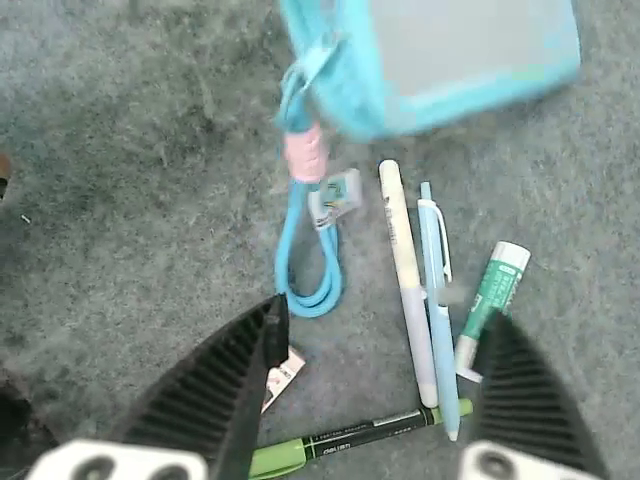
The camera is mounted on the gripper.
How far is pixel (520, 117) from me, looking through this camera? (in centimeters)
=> 27.8 cm.
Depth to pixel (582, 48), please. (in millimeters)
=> Around 287 mm.
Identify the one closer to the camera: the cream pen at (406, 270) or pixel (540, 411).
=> Going with pixel (540, 411).
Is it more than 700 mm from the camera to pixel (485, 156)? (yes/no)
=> no
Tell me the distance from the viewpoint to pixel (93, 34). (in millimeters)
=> Somewhere near 234 mm.
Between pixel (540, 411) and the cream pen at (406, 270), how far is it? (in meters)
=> ~0.167 m
